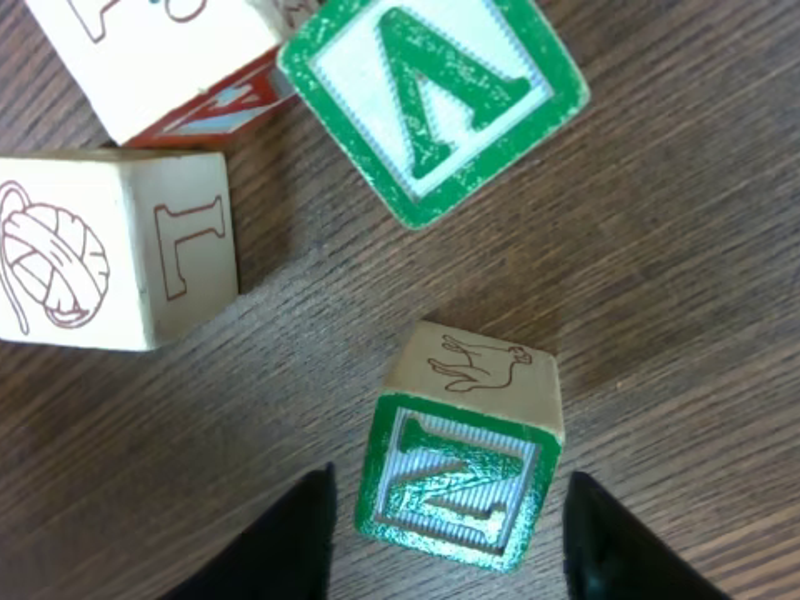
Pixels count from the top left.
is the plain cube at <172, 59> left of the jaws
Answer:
Yes
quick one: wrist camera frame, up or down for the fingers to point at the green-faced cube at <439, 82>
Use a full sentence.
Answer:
In my own camera frame, to point at the green-faced cube at <439, 82> I have to go up.
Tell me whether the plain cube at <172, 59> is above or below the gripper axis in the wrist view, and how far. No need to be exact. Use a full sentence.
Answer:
To bring the jaws onto the plain cube at <172, 59> vertically in the wrist view, the gripper should travel 0.07 metres up.
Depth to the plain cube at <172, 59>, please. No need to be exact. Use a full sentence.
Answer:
In this image, the depth of the plain cube at <172, 59> is roughly 0.07 metres.
